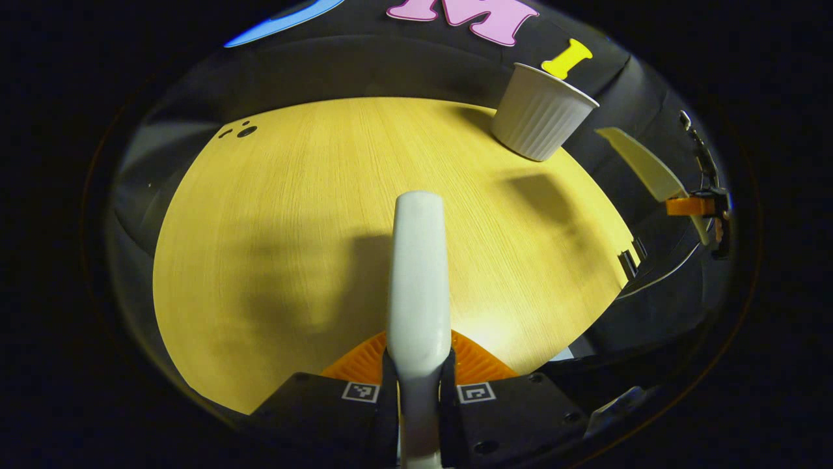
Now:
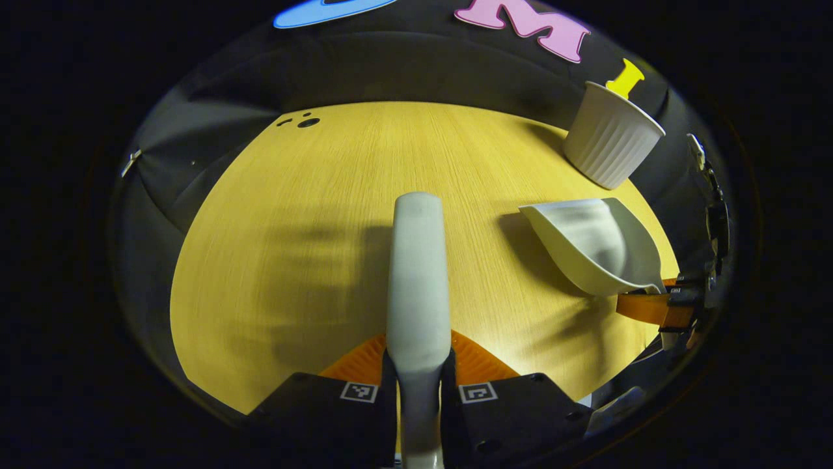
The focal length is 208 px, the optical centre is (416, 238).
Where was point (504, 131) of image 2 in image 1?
[432, 117]
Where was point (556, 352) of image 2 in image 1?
[492, 315]
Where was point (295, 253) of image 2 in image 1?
[245, 253]
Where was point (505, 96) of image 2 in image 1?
[434, 84]
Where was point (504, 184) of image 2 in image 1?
[424, 168]
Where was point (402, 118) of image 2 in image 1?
[331, 117]
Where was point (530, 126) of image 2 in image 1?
[458, 109]
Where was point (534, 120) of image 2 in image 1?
[462, 102]
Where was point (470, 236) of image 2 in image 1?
[390, 218]
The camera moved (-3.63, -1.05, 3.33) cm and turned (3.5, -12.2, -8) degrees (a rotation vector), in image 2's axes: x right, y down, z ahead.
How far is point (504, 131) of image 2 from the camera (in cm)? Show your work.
Match in image 1: (432, 117)
Lens distortion: too large to triangulate
Estimated depth ≈ 40.7 cm
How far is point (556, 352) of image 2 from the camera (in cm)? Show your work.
Match in image 1: (492, 315)
Lens distortion: too large to triangulate
Estimated depth ≈ 15.6 cm
